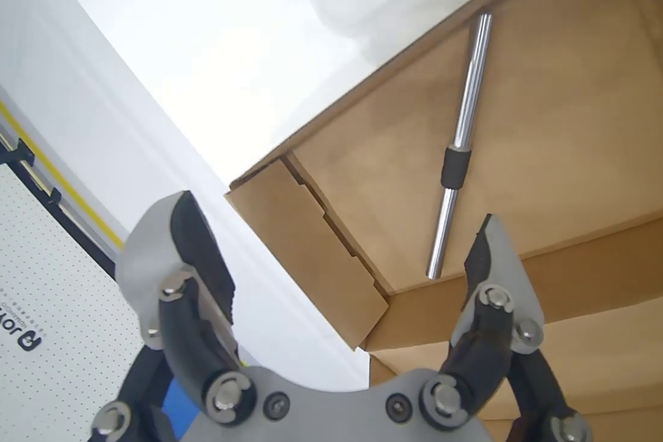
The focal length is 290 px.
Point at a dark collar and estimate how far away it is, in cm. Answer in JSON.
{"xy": [459, 150], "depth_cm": 21.4}
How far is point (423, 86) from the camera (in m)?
0.206
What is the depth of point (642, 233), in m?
0.192
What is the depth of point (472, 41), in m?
0.183
